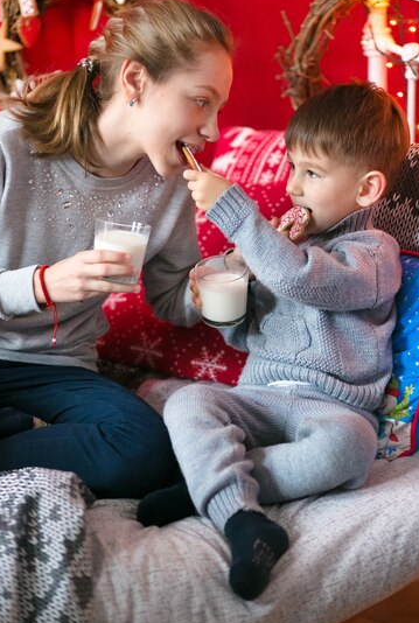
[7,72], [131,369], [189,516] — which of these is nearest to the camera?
[189,516]

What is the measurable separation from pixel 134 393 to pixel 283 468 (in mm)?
477

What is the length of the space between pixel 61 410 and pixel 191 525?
1.42 ft

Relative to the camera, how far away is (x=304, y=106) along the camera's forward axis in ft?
6.48

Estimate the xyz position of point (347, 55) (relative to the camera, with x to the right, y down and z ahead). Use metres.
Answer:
(0.44, -0.82, 3.29)

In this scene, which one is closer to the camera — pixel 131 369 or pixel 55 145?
pixel 55 145

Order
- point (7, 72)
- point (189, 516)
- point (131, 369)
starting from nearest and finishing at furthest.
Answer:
point (189, 516)
point (131, 369)
point (7, 72)

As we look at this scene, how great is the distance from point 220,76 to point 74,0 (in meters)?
1.34

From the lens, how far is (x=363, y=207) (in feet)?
6.40

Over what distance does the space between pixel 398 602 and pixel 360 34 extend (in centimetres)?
186

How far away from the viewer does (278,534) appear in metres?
1.55

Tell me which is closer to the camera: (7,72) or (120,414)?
(120,414)

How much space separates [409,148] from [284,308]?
17.3 inches

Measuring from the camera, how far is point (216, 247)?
7.75ft

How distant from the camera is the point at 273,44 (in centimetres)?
326

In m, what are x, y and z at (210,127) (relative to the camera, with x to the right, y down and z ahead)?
(0.00, -0.35, 1.95)

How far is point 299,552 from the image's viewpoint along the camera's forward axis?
1.58m

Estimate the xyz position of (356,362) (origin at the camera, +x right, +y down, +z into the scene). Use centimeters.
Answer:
(27, 9, 188)

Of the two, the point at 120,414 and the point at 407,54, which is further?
the point at 407,54

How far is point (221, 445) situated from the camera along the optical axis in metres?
1.66

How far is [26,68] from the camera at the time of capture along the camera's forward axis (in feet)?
10.0

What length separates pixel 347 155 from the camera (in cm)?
190

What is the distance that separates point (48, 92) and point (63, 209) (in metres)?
0.24
